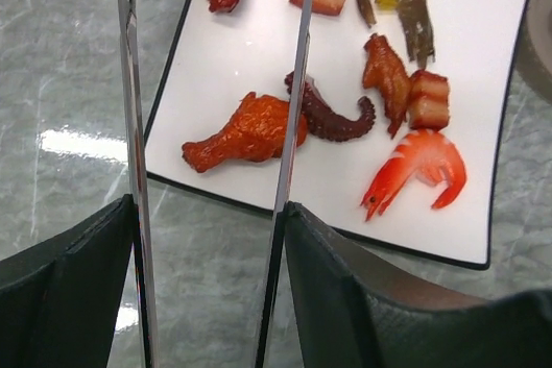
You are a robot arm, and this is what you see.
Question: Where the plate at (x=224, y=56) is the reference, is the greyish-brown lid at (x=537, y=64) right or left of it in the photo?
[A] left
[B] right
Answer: B

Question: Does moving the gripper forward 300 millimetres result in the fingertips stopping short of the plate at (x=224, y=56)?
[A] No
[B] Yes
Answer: A

